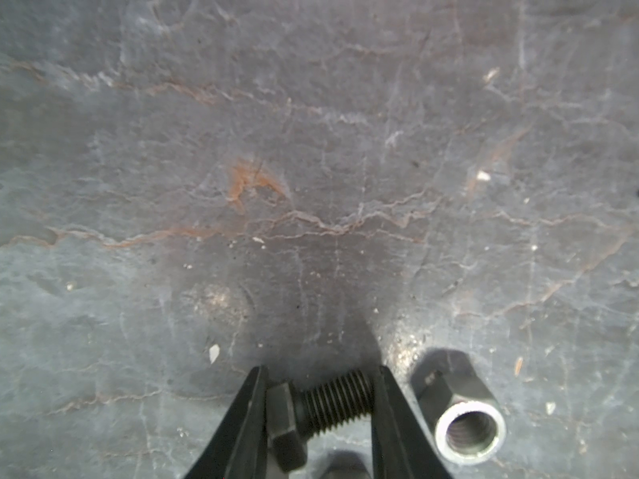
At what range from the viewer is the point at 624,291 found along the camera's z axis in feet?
0.305

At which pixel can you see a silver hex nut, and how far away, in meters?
(470,431), 0.095 meters

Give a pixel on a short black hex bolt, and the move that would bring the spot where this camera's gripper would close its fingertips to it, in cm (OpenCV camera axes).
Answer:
[335, 400], offset (0.6, 0.1, -0.6)

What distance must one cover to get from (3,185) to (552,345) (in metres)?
0.193

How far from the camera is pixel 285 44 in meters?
0.078

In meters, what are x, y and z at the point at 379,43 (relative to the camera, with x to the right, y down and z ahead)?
(0.018, -0.054, 0.078)

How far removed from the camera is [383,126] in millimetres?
82

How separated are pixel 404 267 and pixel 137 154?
93 mm

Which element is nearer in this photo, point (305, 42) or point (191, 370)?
point (305, 42)

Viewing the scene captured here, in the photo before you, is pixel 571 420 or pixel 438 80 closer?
pixel 438 80

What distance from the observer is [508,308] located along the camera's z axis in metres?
0.094

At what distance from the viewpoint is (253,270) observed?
0.091 meters

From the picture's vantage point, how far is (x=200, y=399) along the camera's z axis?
10.1cm

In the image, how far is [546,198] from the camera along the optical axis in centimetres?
8.7

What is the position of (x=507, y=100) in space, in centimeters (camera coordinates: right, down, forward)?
(5.7, -4.0, 8.1)

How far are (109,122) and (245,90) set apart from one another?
1.72 inches

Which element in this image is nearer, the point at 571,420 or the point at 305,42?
the point at 305,42

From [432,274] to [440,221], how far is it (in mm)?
17

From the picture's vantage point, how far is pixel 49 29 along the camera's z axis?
0.077 metres
